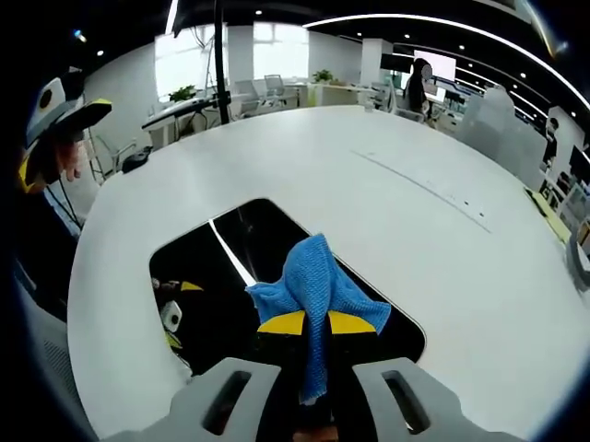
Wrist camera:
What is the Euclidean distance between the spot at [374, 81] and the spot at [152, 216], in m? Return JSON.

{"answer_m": 6.064}

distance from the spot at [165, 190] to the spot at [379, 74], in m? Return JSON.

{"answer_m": 5.979}

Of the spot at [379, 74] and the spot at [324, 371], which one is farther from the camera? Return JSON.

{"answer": "spot at [379, 74]"}

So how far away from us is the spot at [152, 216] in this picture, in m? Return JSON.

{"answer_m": 0.214}

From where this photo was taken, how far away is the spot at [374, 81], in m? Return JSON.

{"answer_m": 4.161}

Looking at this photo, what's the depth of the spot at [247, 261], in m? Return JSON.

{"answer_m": 0.163}

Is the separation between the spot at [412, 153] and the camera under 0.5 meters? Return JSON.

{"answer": true}

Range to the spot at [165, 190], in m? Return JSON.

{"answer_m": 0.264}

